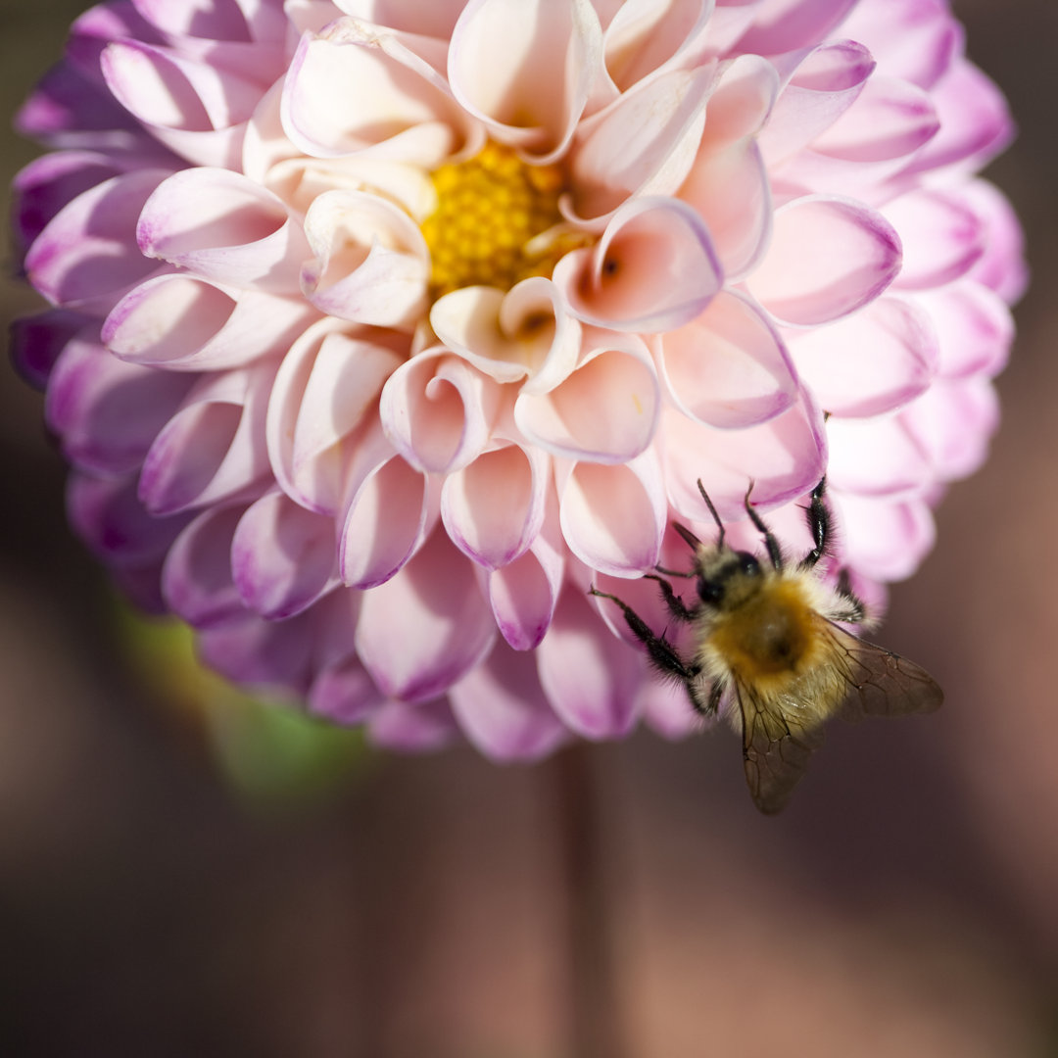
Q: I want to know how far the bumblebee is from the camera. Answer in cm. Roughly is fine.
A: About 9 cm from the camera.
